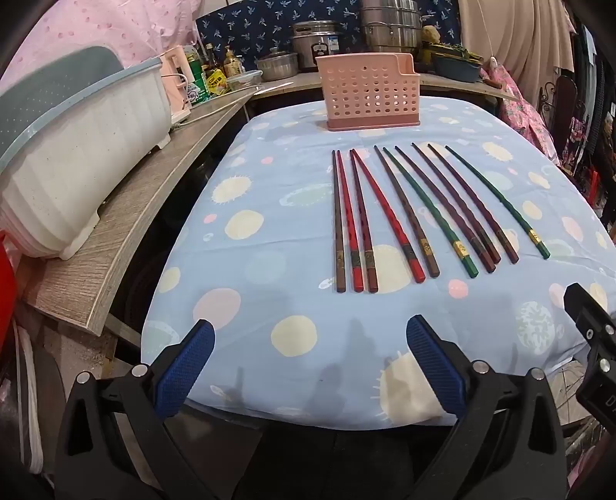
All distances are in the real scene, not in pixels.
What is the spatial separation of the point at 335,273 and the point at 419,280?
0.074 meters

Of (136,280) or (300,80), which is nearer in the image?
(136,280)

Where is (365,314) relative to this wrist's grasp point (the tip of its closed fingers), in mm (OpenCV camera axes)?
(44, 16, 46)

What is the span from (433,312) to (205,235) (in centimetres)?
25.9

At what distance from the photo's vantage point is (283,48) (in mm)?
971

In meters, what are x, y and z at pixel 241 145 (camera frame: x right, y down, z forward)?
(-0.137, -0.212, 0.438)

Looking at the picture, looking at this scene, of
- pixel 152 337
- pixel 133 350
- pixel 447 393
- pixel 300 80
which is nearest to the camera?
pixel 447 393

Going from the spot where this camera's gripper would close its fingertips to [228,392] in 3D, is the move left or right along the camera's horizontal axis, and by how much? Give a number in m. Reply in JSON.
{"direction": "left", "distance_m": 0.062}

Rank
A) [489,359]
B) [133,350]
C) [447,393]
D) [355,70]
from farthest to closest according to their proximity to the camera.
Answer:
[355,70], [133,350], [489,359], [447,393]

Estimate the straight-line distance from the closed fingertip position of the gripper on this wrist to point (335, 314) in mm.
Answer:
57

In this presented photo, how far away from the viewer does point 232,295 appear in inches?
8.22

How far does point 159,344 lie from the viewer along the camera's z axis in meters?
0.185

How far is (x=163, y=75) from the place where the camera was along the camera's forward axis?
1.491ft

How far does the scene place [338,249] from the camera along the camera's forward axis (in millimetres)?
220

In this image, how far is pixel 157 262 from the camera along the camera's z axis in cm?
54.3

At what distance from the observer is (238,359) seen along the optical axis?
16.7 centimetres

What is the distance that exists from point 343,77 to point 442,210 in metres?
0.285

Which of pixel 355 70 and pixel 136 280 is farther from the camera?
pixel 136 280

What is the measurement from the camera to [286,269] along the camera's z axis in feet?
0.716

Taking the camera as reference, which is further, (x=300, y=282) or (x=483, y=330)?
(x=300, y=282)

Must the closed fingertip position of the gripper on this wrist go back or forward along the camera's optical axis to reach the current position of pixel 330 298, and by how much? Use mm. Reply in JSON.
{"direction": "forward", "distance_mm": 61}

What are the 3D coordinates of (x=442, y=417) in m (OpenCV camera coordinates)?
(0.092, 0.116, 0.113)

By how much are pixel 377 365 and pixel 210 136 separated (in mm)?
432

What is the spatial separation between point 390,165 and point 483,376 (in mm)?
296

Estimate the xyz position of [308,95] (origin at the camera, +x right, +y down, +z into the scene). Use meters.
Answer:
(-0.002, -0.516, 0.672)

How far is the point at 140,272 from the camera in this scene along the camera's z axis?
52.0cm

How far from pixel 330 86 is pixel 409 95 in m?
0.148
